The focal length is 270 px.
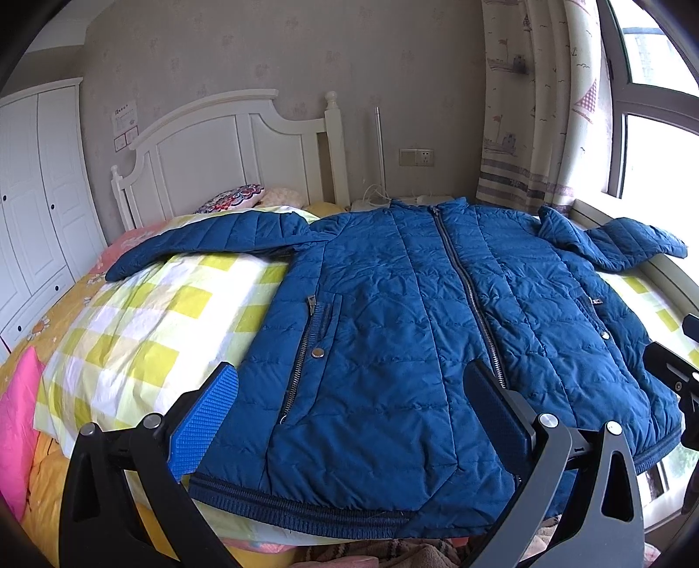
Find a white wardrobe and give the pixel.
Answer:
[35, 197]

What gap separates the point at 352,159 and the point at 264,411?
1.24 m

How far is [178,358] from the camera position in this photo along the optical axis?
0.855ft

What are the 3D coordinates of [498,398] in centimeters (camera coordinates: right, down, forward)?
(5.0, 3.8, 7.8)

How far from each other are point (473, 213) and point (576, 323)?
1.237 feet

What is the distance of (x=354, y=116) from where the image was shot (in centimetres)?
108.5

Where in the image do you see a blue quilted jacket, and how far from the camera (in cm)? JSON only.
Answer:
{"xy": [415, 315], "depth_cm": 28.5}

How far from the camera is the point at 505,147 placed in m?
0.84

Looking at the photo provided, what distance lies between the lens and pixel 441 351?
9.41 inches

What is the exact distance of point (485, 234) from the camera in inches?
18.46

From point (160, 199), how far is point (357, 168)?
1.19 meters

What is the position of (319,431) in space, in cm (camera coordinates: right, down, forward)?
(-2.5, 10.9, 18.6)

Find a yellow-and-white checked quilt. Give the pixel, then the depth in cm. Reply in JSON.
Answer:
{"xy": [144, 328], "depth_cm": 28.4}

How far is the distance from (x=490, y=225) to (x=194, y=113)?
4.784 ft

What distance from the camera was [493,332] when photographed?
0.832 feet

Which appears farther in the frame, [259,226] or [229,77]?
[229,77]

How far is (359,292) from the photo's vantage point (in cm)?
33.9

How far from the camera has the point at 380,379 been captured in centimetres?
22.0

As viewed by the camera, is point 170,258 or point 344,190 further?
point 344,190

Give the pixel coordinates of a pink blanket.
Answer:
[18, 415]

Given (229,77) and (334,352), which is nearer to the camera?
(334,352)
